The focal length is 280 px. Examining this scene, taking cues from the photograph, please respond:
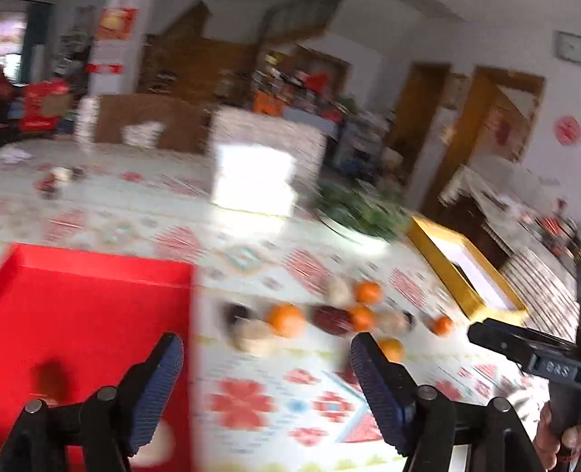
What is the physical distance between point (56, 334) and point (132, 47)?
2.769 m

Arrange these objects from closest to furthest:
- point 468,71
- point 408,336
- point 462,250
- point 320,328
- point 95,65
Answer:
1. point 320,328
2. point 408,336
3. point 462,250
4. point 95,65
5. point 468,71

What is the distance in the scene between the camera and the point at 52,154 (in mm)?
506

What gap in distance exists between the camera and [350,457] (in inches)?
7.00

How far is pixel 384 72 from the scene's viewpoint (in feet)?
13.554

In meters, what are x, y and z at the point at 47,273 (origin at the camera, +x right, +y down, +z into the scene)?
(-0.276, 0.036, 0.227)

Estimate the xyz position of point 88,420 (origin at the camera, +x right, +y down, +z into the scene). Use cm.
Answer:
(-5.5, 5.0, 4.9)

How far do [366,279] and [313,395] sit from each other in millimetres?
237

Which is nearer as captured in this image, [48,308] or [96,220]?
[48,308]

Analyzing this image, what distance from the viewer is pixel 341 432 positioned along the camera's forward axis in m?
0.199

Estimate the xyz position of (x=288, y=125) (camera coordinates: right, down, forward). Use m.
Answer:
(-0.001, -0.407, 0.970)

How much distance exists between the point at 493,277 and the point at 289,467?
2.247 feet

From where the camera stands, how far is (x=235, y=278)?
0.336m

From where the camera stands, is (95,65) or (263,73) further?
(263,73)

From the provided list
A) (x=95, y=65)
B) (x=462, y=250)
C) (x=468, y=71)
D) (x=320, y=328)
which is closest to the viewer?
(x=320, y=328)

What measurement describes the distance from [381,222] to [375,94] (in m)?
4.790

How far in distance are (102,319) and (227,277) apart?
16.0cm

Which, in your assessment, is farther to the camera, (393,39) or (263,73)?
(393,39)

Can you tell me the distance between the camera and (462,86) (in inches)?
92.72

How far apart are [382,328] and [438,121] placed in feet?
10.783

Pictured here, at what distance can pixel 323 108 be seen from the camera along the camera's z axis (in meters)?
2.823

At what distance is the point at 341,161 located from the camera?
4057 mm

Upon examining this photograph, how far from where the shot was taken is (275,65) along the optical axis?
263.2 cm
